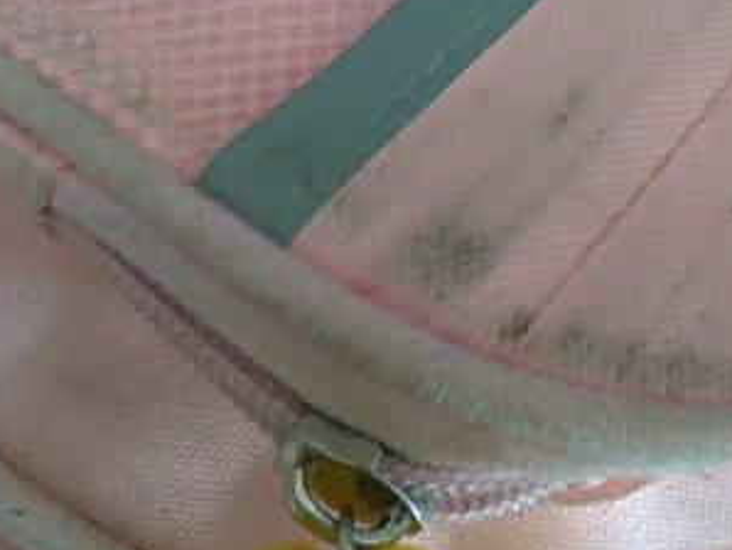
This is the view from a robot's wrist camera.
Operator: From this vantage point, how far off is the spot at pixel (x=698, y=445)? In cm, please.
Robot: 7.8
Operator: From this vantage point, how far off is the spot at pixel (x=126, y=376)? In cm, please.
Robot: 10.0
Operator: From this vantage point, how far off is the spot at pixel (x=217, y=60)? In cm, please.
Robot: 8.3
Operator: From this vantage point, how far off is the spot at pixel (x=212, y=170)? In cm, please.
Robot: 7.9
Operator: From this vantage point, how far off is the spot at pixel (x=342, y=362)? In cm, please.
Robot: 7.7
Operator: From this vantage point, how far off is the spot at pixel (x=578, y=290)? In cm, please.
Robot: 8.1
